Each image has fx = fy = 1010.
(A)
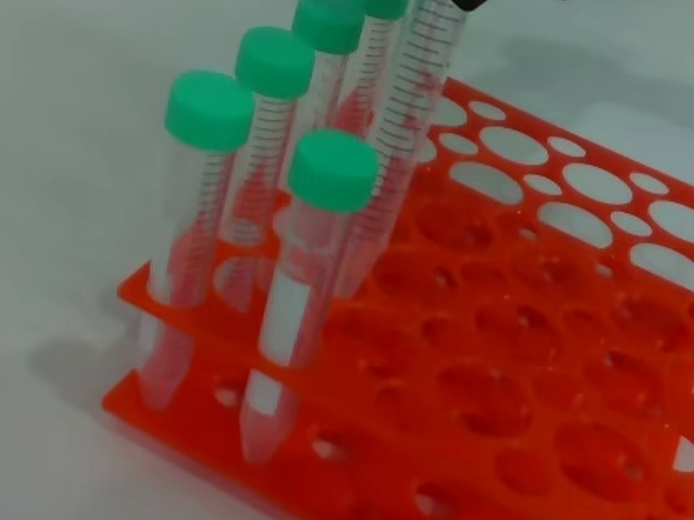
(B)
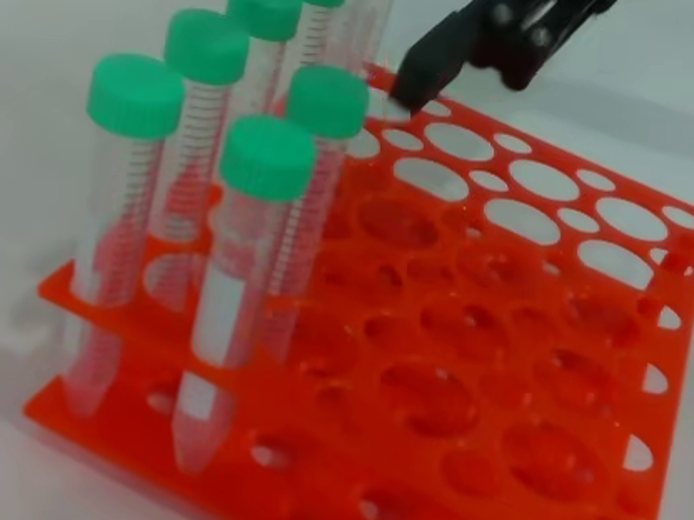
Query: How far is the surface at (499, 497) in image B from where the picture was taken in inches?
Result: 9.9 in.
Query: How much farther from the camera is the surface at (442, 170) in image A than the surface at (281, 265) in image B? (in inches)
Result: 3.8 in.
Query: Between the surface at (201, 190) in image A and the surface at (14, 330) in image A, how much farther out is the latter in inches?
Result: 2.8 in.
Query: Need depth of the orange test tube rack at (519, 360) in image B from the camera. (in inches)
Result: 11.9 in.
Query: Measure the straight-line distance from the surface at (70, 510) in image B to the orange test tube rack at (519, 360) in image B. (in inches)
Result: 5.3 in.
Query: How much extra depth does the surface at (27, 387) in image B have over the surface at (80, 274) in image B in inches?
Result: 1.8 in.
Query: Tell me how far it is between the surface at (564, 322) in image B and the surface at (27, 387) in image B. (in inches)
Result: 6.6 in.
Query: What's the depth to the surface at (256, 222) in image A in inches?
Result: 12.3 in.
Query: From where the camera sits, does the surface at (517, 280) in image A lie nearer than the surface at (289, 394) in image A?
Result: No.
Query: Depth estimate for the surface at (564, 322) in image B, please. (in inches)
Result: 12.9 in.
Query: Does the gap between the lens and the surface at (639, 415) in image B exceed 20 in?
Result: No.
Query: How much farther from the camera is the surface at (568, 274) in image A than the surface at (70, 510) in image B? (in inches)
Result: 3.3 in.
